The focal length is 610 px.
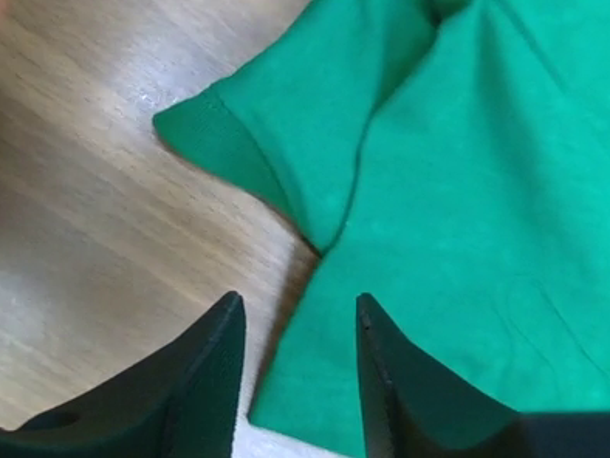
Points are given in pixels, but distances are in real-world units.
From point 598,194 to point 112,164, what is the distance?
18.6cm

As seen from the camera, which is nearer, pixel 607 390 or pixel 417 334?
pixel 417 334

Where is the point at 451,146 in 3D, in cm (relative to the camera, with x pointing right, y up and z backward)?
(5.4, 3.1, -22.2)

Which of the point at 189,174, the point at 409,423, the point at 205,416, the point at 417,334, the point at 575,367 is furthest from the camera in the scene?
the point at 575,367

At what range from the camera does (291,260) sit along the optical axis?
0.213 m

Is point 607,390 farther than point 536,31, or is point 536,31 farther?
point 607,390

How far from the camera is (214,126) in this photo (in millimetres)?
198

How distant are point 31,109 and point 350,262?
0.114m

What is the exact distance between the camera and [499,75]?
22.3 cm

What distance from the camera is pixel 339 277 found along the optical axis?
21.3 cm

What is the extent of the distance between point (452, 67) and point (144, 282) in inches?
5.18

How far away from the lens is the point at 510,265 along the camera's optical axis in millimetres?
233

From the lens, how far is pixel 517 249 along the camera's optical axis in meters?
0.234

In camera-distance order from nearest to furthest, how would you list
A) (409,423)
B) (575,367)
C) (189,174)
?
(409,423) < (189,174) < (575,367)

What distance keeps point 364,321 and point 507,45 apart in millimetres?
145

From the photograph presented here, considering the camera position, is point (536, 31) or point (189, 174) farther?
point (536, 31)

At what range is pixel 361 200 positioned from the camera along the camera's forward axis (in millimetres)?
214

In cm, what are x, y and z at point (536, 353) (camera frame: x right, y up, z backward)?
(9.3, -5.0, -24.0)

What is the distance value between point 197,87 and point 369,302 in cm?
10.0

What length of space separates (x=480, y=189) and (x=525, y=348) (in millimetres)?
67

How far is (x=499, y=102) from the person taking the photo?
224mm

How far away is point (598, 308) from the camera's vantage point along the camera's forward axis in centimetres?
24.6

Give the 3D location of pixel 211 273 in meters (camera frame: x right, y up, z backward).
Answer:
(-0.032, -0.015, -0.206)
